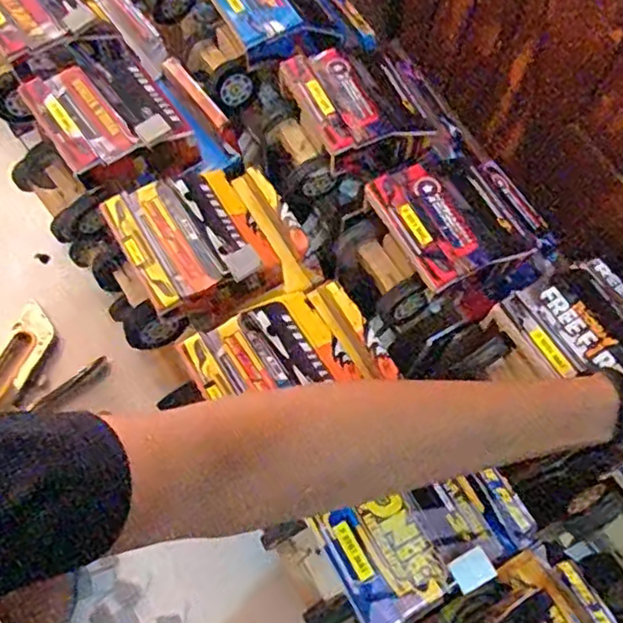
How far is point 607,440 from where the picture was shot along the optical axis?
0.368 m

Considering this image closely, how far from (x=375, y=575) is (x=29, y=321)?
1.812ft

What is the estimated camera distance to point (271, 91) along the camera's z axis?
0.591 meters

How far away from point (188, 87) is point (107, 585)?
0.511 metres

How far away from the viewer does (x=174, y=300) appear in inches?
17.97

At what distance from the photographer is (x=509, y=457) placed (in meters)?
0.361

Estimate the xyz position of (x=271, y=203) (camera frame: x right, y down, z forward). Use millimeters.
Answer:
(-34, -91, 541)

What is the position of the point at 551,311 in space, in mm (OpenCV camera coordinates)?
(171, 0, 458)

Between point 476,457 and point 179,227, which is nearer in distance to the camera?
point 476,457

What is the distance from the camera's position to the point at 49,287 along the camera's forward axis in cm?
80.2

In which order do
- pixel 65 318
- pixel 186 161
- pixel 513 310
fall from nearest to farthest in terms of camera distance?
pixel 513 310 → pixel 186 161 → pixel 65 318

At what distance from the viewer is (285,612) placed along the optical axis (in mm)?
664

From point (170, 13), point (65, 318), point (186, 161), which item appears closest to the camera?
point (186, 161)

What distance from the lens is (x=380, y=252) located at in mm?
520

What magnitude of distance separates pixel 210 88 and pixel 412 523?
416 mm

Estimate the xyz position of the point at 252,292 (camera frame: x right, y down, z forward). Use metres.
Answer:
(-0.047, -0.015, 0.516)

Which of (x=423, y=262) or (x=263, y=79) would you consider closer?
(x=423, y=262)

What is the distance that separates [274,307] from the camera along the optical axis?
0.474m

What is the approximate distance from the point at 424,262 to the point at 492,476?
0.161m

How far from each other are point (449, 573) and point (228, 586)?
35.0 centimetres

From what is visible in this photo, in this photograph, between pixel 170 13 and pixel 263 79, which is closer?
pixel 263 79

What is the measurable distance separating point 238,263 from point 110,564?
0.411 meters

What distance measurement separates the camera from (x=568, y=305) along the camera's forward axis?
18.09 inches
